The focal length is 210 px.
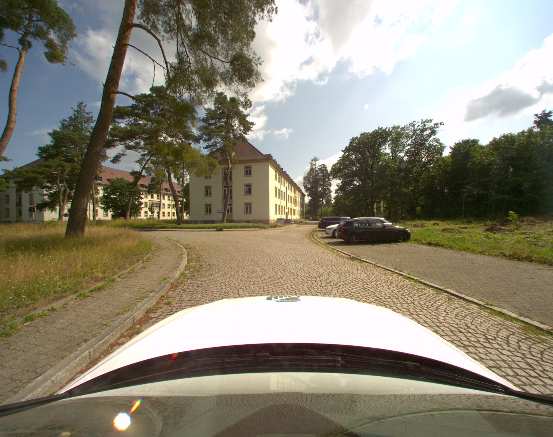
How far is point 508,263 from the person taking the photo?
6495 mm

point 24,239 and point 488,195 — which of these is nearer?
point 24,239

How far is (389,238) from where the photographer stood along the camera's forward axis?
11866 mm

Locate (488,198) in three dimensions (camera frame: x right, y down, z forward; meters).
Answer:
(43.24, -3.84, 43.02)

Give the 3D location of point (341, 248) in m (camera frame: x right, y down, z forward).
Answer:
(3.11, 1.57, 10.50)

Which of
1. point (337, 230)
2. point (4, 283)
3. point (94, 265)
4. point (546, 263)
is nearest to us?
point (4, 283)

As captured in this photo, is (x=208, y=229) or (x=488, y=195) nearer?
(x=208, y=229)

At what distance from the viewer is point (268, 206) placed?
38.2m

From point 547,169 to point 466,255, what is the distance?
45003 mm

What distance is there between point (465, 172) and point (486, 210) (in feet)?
35.3

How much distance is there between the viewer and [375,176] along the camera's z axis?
5526 centimetres

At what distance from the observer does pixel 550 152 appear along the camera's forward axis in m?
33.4

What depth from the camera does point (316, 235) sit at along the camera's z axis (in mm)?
17302

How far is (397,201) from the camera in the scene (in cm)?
4964

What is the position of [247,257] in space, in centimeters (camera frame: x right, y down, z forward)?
(-129, 152, 801)

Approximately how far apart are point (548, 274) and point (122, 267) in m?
11.3

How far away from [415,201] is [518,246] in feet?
166

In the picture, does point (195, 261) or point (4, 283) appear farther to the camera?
point (195, 261)

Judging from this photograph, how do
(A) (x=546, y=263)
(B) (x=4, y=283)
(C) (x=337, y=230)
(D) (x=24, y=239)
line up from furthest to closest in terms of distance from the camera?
1. (C) (x=337, y=230)
2. (D) (x=24, y=239)
3. (A) (x=546, y=263)
4. (B) (x=4, y=283)

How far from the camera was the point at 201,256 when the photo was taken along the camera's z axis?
8691 millimetres

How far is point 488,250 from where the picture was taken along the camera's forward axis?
8210mm

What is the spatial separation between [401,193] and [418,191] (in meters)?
14.3

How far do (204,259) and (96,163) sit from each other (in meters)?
7.10
